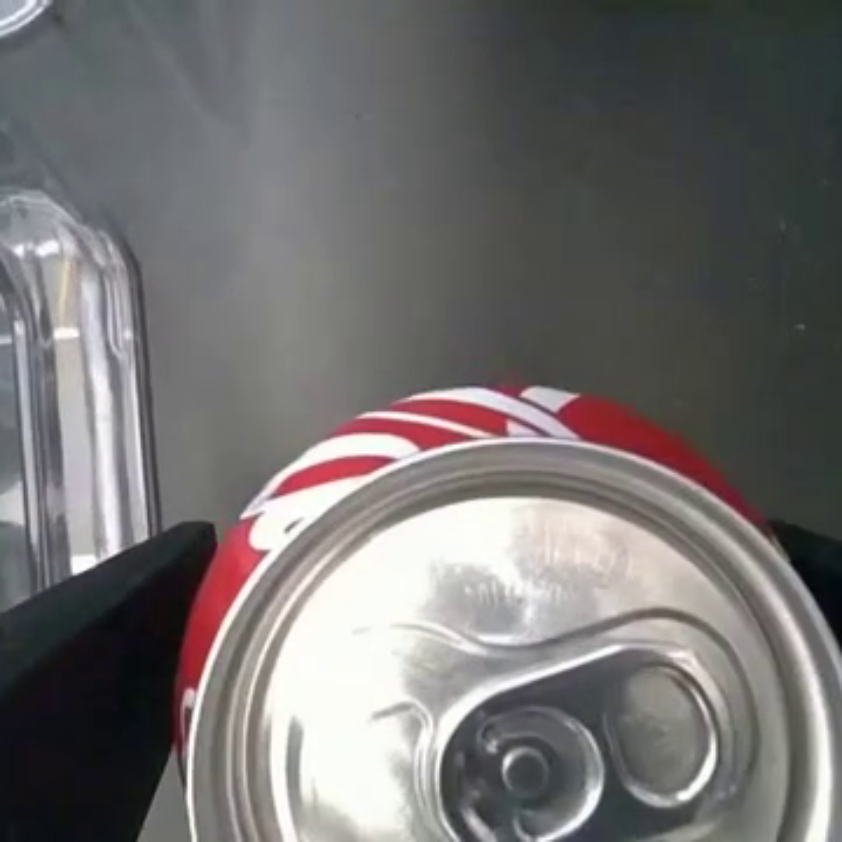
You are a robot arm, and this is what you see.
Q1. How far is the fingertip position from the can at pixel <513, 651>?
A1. 4.4 cm

